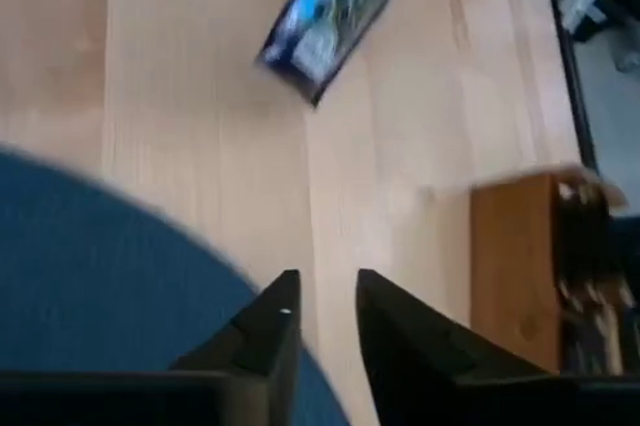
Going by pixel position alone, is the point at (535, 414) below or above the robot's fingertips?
below
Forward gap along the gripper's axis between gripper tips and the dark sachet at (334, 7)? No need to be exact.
~0.08 meters
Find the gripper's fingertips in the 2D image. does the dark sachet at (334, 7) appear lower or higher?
higher
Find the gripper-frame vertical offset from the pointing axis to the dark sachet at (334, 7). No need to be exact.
0.07 meters up
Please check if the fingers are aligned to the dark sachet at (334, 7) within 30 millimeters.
no
